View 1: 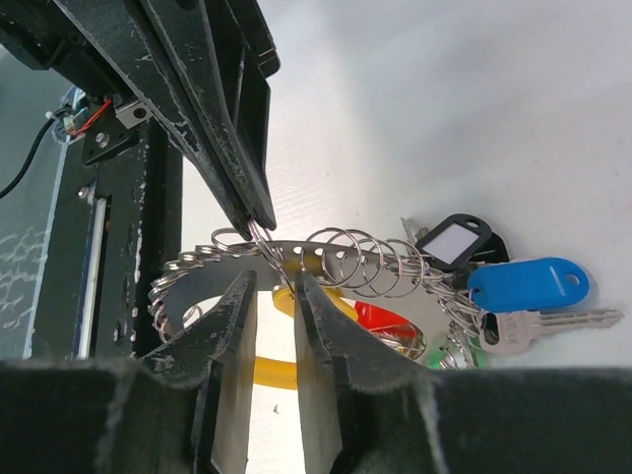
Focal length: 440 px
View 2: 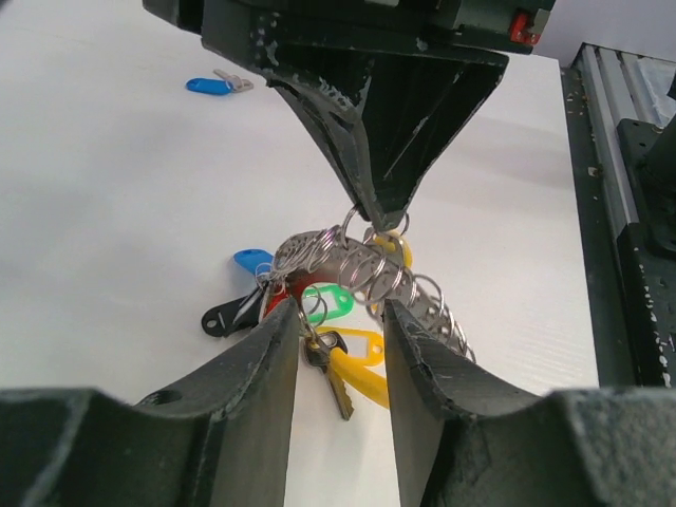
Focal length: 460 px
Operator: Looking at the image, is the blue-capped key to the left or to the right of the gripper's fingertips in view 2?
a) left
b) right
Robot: a
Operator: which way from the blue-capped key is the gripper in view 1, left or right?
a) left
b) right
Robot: a
